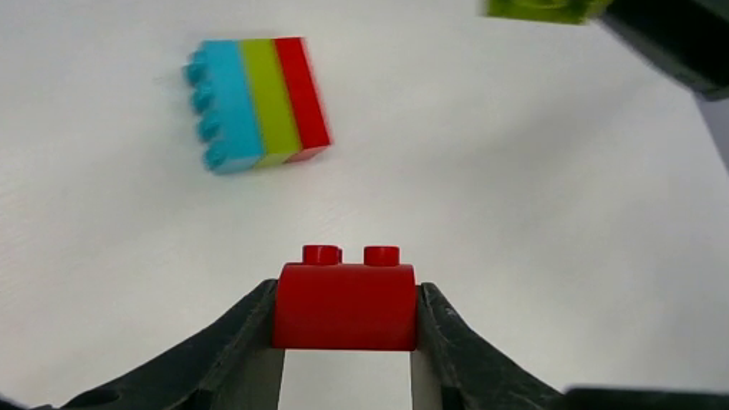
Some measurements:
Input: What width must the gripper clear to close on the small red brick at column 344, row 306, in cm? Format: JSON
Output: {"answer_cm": 2}
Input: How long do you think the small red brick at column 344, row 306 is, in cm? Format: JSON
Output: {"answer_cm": 3}
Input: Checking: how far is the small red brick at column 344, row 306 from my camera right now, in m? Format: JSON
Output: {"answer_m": 0.13}
